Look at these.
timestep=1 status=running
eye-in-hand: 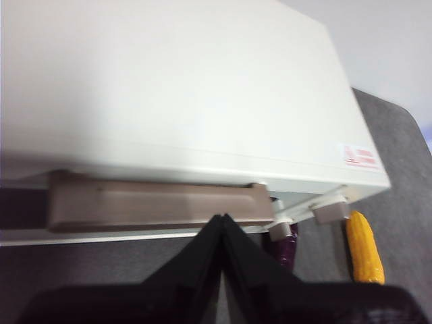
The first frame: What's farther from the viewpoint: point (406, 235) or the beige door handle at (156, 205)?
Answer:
Point (406, 235).
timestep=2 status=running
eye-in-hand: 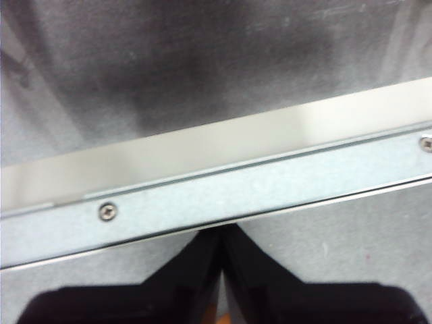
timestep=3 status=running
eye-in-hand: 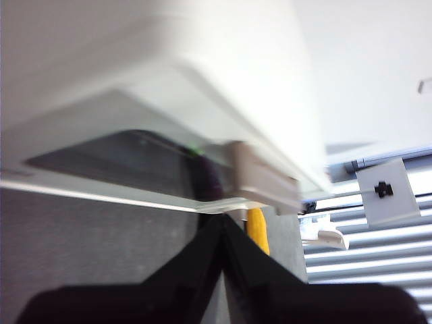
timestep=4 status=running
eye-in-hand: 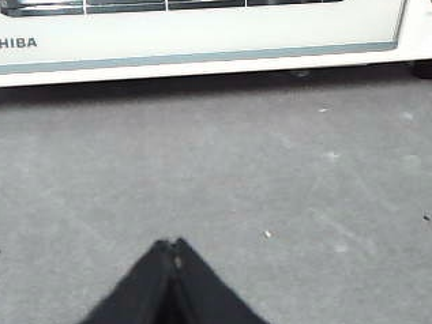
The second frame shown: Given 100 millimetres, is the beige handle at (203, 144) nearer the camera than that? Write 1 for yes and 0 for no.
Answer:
0
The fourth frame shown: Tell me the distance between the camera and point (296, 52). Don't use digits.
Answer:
Four hundred three millimetres.
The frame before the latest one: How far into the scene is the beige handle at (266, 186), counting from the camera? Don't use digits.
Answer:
One hundred eighty millimetres.
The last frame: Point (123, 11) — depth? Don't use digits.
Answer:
Three hundred sixty-four millimetres.
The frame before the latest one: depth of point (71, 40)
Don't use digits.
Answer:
Ninety-four millimetres.
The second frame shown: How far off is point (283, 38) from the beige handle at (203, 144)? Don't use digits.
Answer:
One hundred nineteen millimetres.
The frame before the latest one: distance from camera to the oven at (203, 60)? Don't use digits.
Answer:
Ninety-six millimetres.
